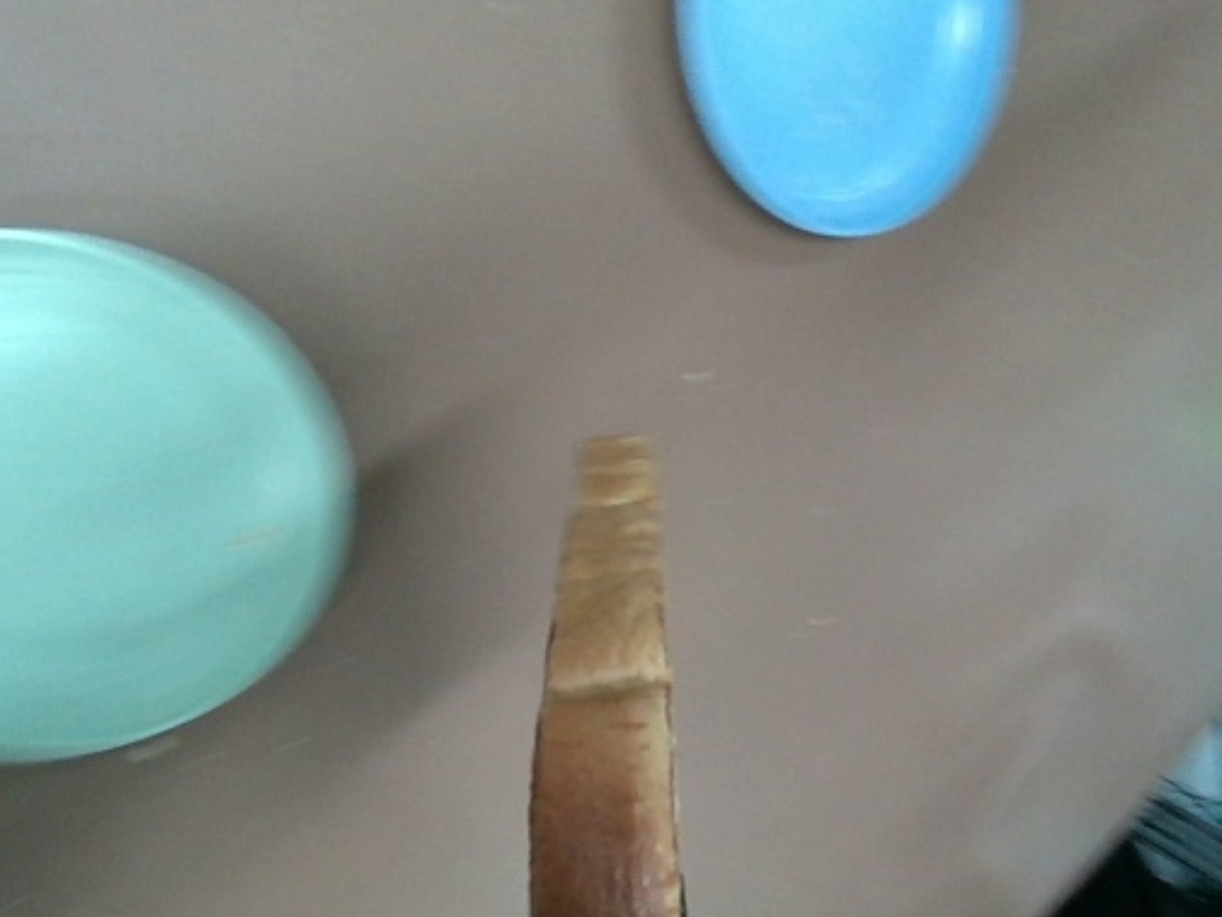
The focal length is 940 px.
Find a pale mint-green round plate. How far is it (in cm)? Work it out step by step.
Pixel: (122, 462)
Edges: (122, 246), (122, 743)
Apparent span = 743 - 246 = 497 px
Physical span ≈ 20.5 cm
Depth = focal length * physical span / apparent span = 940 * 20.5 / 497 = 38.8 cm
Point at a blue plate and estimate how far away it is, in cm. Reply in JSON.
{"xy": [844, 90], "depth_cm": 47.3}
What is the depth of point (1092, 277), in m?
0.617
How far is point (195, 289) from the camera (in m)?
0.367
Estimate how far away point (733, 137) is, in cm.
43.7
